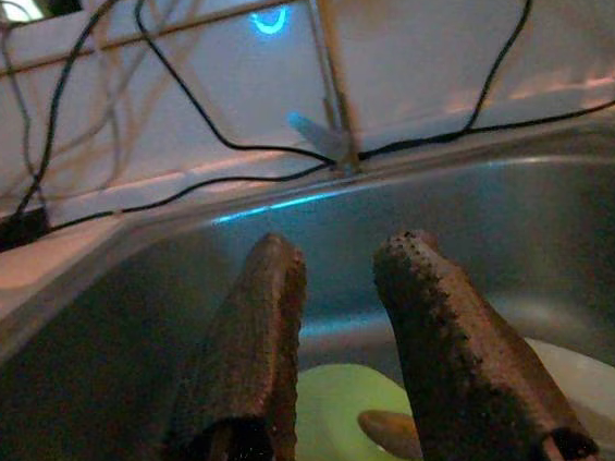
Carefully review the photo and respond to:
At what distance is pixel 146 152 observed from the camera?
0.53 m

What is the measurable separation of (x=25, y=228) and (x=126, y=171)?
0.444 feet

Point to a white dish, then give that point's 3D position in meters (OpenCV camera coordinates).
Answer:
[592, 391], at (0.225, 0.127, 0.342)

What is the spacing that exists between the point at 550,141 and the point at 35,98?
557 millimetres

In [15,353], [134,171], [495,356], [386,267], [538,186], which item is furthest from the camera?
[134,171]

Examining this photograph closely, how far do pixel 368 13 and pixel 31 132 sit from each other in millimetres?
411

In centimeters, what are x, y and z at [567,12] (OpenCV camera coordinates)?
(27.7, -23.2, 45.1)

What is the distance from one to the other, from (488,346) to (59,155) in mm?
576

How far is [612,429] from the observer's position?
0.31 meters

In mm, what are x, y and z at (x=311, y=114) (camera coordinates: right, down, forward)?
(5, -131, 494)

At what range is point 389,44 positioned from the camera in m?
0.47

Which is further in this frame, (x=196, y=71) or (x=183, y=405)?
(x=196, y=71)

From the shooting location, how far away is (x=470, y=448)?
63mm

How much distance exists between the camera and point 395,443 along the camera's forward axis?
13.40 inches

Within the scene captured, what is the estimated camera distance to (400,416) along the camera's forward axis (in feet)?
1.19

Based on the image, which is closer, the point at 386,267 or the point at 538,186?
the point at 386,267

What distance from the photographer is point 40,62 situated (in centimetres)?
48.0

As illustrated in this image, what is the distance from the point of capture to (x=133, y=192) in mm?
545
